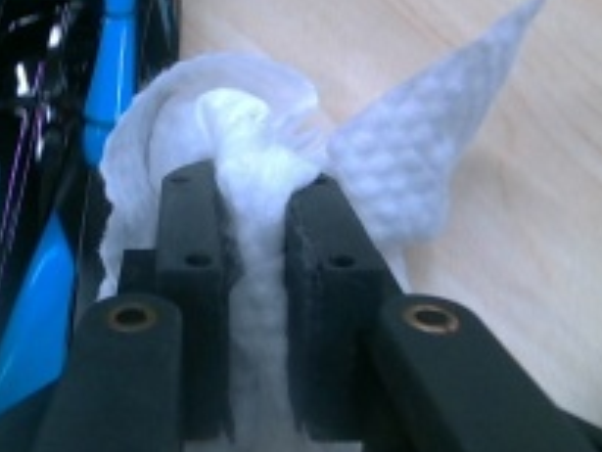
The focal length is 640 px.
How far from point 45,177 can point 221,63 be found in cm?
3.4

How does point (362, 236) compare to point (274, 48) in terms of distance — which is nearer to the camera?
point (362, 236)

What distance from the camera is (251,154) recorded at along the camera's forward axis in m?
0.088

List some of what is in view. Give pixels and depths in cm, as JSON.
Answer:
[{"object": "white wipe", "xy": [259, 180], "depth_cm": 8.5}]

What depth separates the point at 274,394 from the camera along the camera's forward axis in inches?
3.17

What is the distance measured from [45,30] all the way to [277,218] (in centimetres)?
6.0

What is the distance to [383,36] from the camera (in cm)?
13.9

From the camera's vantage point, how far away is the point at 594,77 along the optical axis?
13.1cm

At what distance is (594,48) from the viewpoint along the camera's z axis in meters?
0.134

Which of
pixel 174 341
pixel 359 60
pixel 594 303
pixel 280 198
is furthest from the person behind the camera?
pixel 359 60

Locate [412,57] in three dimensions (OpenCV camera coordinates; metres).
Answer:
(0.023, -0.035, 0.137)

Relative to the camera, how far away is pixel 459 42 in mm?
137

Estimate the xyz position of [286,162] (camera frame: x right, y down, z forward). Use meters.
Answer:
(-0.002, -0.009, 0.087)

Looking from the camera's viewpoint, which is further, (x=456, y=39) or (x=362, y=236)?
(x=456, y=39)

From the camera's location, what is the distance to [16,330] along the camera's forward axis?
0.292 ft

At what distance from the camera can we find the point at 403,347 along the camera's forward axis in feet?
0.199

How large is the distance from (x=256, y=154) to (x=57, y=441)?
5.2 centimetres
